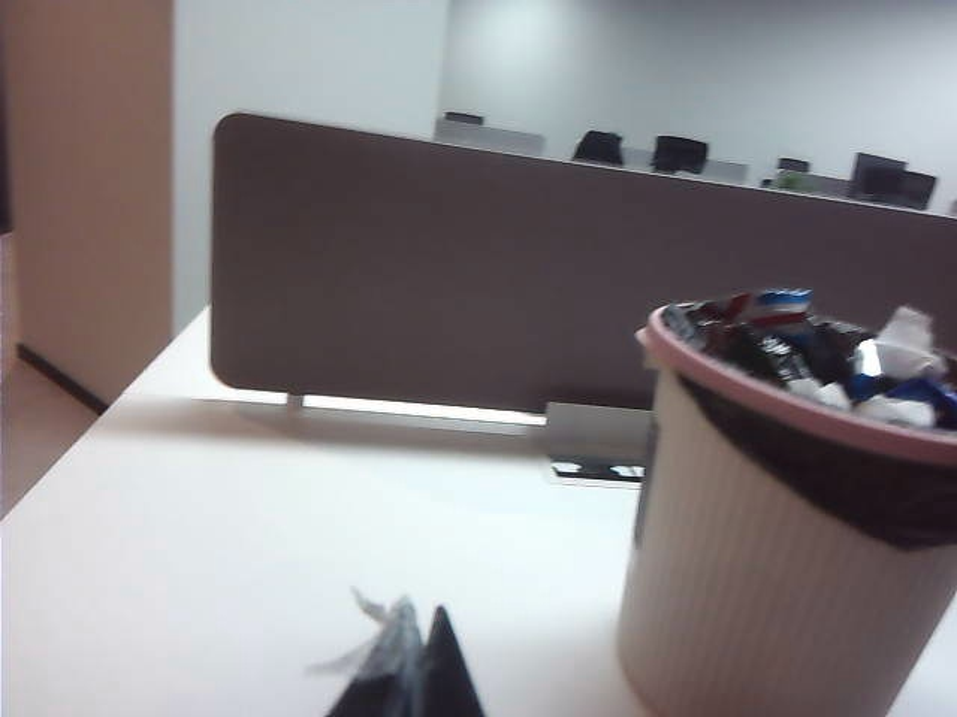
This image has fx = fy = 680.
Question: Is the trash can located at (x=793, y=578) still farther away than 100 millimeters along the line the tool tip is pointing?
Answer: yes

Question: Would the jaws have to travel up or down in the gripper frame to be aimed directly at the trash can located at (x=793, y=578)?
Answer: Shift down.

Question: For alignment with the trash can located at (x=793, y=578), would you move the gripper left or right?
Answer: Right, I think.

